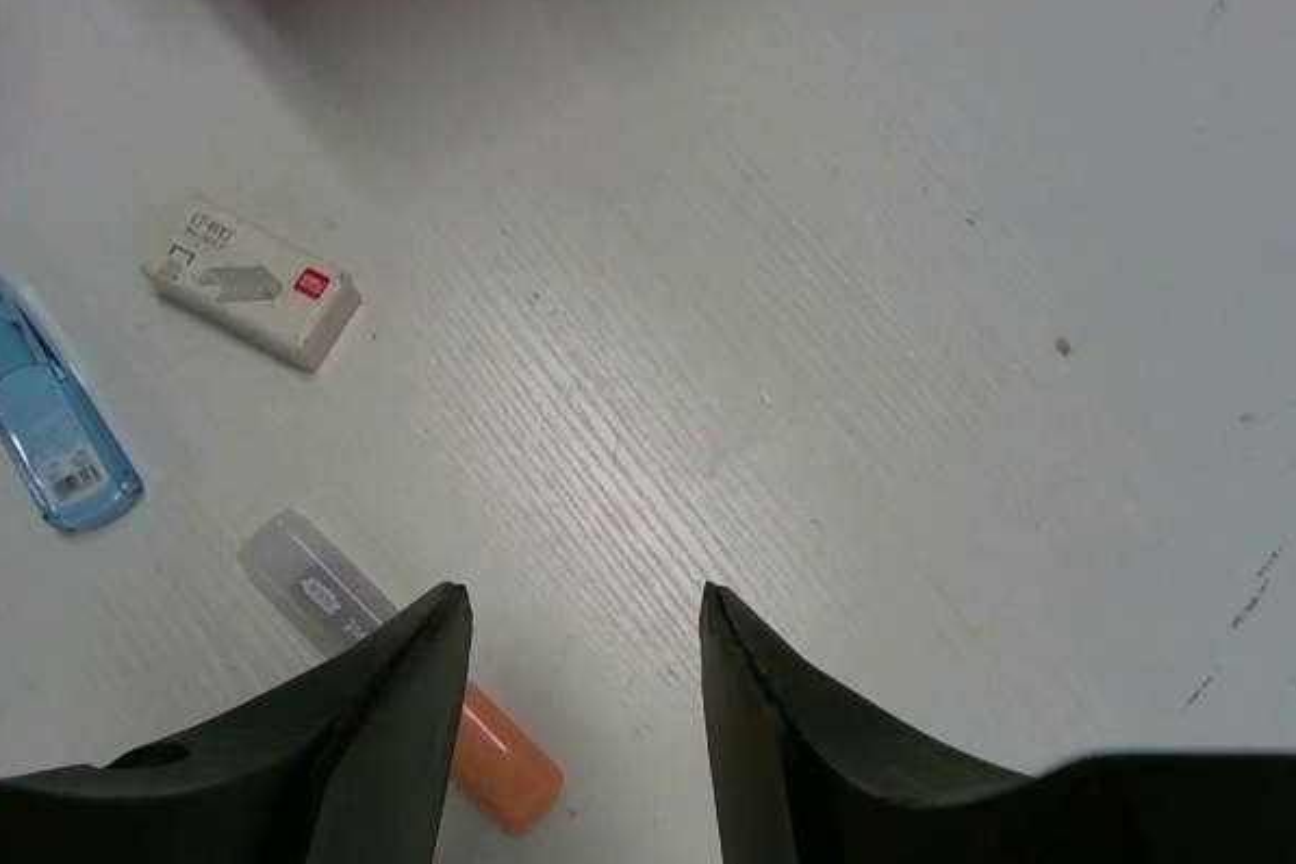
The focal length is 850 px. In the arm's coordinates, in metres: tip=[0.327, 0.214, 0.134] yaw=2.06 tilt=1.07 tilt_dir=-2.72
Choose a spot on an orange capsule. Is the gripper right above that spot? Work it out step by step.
Orange capsule: at (504, 769)
Spot straight below the gripper: (553, 634)
Error right in the picture ~ -0.014 m
Error up in the picture ~ -0.039 m
Picture right, in the arm's axes = (cos(yaw), sin(yaw)) = (cos(2.06), sin(2.06)) = (-0.470, 0.883)
Picture up, in the arm's axes = (-sin(yaw), cos(yaw)) = (-0.883, -0.470)
Move = error right * picture right + error up * picture up = -0.014 * (-0.470, 0.883) + (-0.039) * (-0.883, -0.470) = (0.041, 0.006) m
New position = tip + move = (0.327, 0.214) + (0.041, 0.006) = (0.368, 0.220) m
Length of the move = sqrt(0.041**2 + 0.006**2) = 0.041 m
Lined up (within 0.02 m)? 0.041 >= 0.02, so no
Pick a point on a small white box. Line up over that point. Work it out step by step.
Small white box: at (255, 283)
Spot straight below the gripper: (553, 634)
Error right in the picture ~ -0.093 m
Error up in the picture ~ 0.103 m
Picture right, in the arm's axes = (cos(yaw), sin(yaw)) = (cos(2.06), sin(2.06)) = (-0.470, 0.883)
Picture up, in the arm's axes = (-sin(yaw), cos(yaw)) = (-0.883, -0.470)
Move = error right * picture right + error up * picture up = -0.093 * (-0.470, 0.883) + 0.103 * (-0.883, -0.470) = (-0.047, -0.131) m
New position = tip + move = (0.327, 0.214) + (-0.047, -0.131) = (0.280, 0.083) m
Length of the move = sqrt((-0.047)**2 + (-0.131)**2) = 0.139 m
Lined up before moving (within 0.02 m)? 0.139 >= 0.02, so no
